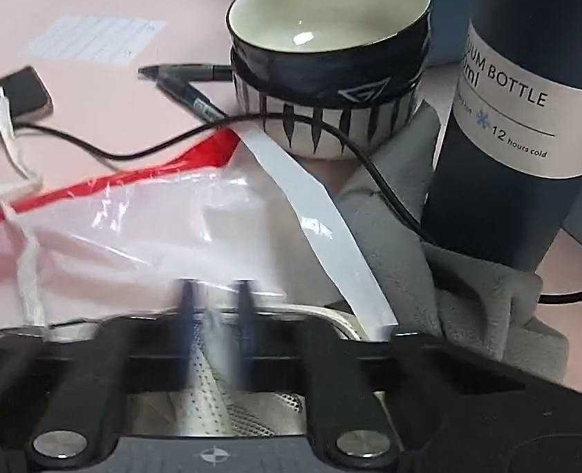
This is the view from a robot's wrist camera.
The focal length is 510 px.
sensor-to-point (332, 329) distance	3.9 inches
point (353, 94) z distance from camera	9.6 inches
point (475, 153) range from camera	7.4 inches
